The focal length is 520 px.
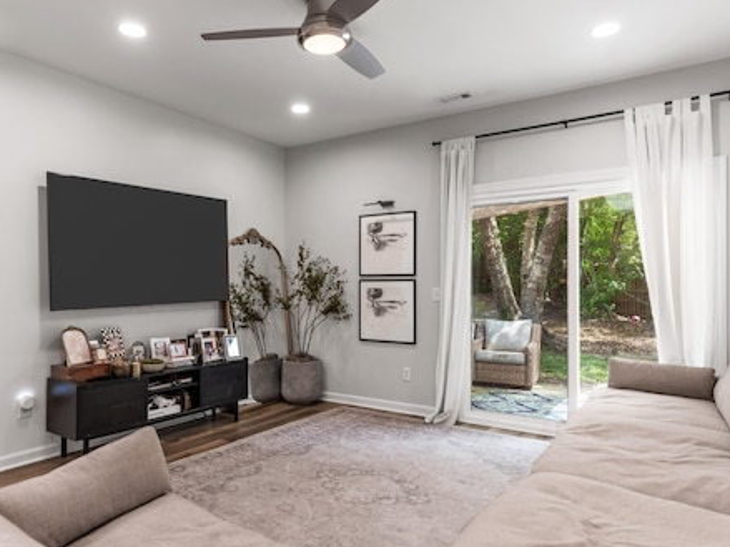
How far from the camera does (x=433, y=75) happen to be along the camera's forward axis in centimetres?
387

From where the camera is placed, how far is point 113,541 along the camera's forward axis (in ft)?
4.51

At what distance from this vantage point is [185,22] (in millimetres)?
2945

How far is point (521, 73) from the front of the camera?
3899mm

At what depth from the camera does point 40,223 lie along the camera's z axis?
339 centimetres

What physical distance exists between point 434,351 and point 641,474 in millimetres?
2775

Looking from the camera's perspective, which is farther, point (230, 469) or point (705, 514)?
point (230, 469)

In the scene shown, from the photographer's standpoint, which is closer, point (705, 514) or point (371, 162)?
point (705, 514)

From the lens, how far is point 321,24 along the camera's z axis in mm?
2540

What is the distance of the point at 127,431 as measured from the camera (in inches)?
148

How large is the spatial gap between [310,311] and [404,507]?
2930 millimetres

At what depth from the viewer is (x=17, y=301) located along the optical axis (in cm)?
326

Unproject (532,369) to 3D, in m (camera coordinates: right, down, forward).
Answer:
(1.39, 0.81, 4.52)

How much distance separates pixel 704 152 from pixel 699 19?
35.9 inches

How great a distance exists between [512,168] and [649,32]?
1.39 meters

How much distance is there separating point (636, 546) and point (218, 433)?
3257 mm

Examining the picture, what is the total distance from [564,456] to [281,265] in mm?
3711

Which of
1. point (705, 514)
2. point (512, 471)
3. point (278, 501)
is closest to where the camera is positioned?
point (705, 514)

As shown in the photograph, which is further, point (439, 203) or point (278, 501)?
point (439, 203)

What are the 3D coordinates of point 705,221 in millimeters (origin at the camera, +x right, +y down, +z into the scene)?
(2263, -342, 3733)

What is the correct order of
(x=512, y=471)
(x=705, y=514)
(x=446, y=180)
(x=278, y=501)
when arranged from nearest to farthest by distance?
(x=705, y=514) < (x=278, y=501) < (x=512, y=471) < (x=446, y=180)

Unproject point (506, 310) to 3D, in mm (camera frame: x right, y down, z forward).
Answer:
(1193, 317, 4597)

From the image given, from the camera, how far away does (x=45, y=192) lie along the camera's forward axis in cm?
342
